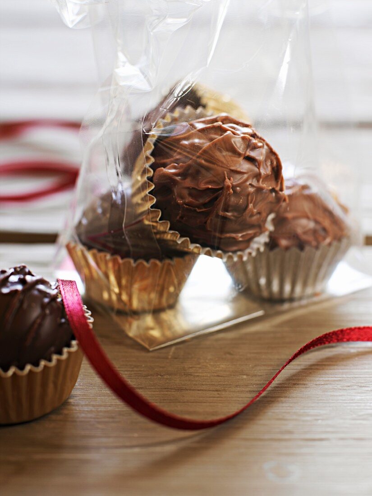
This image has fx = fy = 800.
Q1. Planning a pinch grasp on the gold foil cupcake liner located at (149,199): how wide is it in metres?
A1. approximately 0.037 m

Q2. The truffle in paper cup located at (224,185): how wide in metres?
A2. approximately 0.038 m

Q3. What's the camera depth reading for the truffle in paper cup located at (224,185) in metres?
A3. approximately 0.202 m

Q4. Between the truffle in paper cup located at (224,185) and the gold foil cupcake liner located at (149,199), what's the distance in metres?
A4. approximately 0.020 m

